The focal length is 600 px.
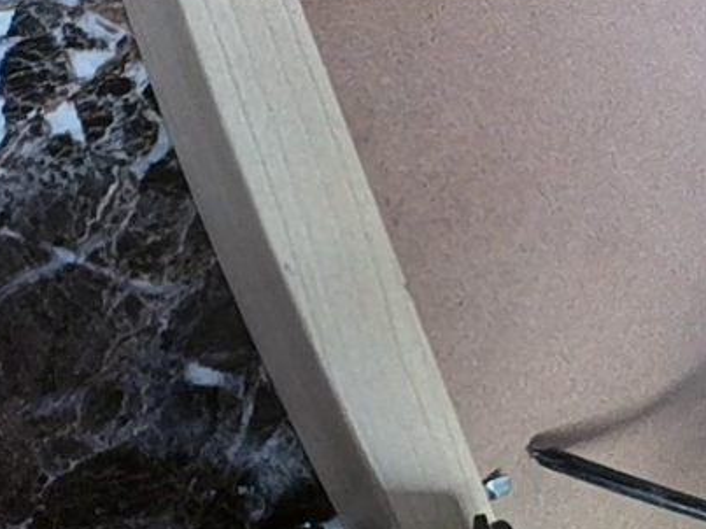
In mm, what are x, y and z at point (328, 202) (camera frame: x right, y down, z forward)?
(-3, -9, 85)

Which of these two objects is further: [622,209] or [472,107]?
[622,209]

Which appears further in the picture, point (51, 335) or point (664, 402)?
point (664, 402)

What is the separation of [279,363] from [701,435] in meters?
0.14

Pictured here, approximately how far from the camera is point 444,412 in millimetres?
95

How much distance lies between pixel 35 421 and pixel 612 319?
0.12 m

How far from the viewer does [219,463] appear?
0.329 ft

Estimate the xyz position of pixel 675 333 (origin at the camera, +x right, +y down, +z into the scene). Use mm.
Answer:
(87, 20, 146)

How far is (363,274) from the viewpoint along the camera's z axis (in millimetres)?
88

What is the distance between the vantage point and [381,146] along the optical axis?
0.10 metres

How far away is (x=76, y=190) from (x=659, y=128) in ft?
0.46

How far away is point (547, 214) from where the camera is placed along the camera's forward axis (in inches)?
4.68

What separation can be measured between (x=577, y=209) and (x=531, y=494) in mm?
62

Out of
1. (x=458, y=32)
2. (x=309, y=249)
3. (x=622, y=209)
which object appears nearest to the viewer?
(x=309, y=249)

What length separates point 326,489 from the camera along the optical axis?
0.352 ft

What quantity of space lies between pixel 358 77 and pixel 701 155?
0.12m

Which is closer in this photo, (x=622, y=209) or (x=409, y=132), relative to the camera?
(x=409, y=132)

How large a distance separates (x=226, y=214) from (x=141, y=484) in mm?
48

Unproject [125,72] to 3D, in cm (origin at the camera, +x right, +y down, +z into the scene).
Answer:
(-3.9, -3.2, 9.3)

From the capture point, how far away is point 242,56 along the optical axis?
7.8cm

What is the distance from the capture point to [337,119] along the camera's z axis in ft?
0.28

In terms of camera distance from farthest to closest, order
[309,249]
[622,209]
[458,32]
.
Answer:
[622,209] → [458,32] → [309,249]

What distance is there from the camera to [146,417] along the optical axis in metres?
0.09
